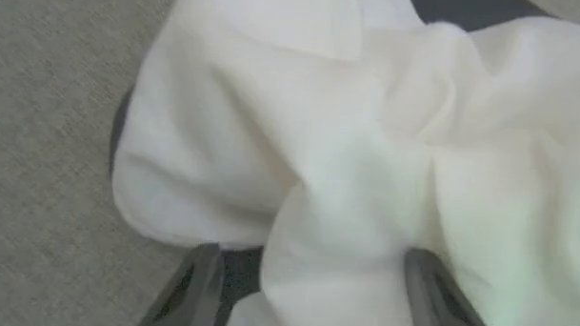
How far away does the spot at pixel (64, 324) sit from the point where this was shot? In centimetres, please. Answer in a sentence.
The spot at pixel (64, 324) appears at a camera distance of 13.9 centimeters.
Where along the depth axis is the spot at pixel (334, 130), counting from the camera? In centimetres, please. Answer in a sentence.
The range from the camera to the spot at pixel (334, 130) is 10.0 centimeters.
Which of the spot at pixel (140, 15) and the spot at pixel (413, 273) is at the front, depth-wise? Answer in a sentence.
Of the two, the spot at pixel (140, 15) and the spot at pixel (413, 273), the one nearest the camera is the spot at pixel (413, 273).
Report the depth value at the spot at pixel (44, 317). In centimetres, please. Answer in a sentence.
From the look of it, the spot at pixel (44, 317) is 13.9 centimeters from the camera.
